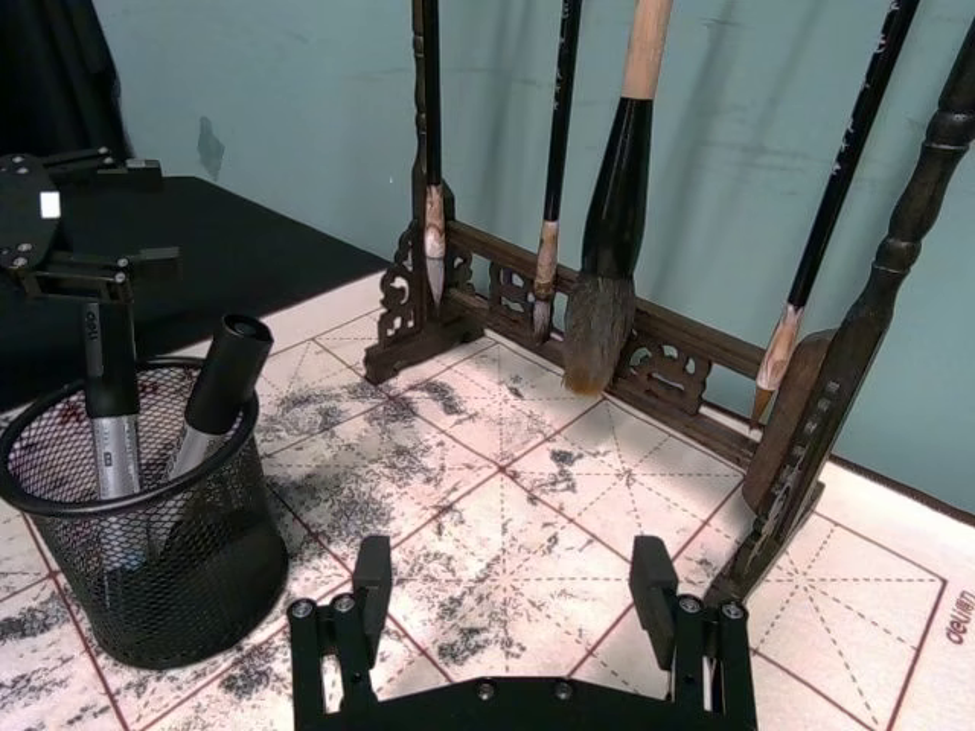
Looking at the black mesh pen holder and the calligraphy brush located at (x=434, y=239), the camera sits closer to the black mesh pen holder.
